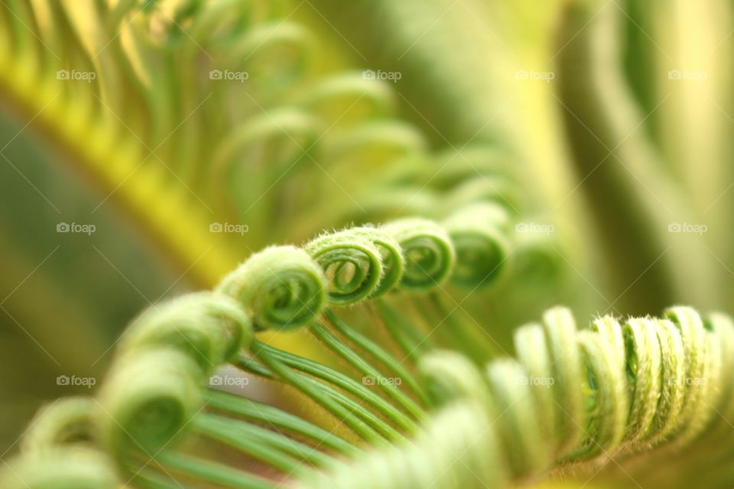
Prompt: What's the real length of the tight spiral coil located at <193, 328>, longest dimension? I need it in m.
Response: Approximately 0.015 m

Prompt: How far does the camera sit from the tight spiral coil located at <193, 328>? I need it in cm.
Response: Approximately 15.6 cm

